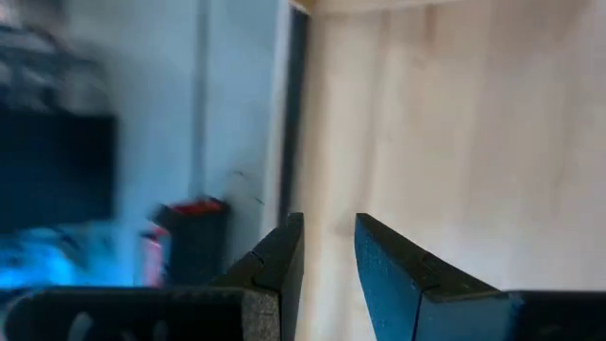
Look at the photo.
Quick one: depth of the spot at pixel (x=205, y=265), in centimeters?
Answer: 161.4
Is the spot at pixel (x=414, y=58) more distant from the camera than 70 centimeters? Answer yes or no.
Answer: No.
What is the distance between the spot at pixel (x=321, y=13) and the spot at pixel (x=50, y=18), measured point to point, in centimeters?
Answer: 320.8
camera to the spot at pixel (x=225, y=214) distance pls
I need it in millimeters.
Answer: 1655
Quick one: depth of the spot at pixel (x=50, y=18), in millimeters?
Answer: 2536
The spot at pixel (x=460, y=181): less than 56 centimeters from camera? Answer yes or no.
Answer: Yes.
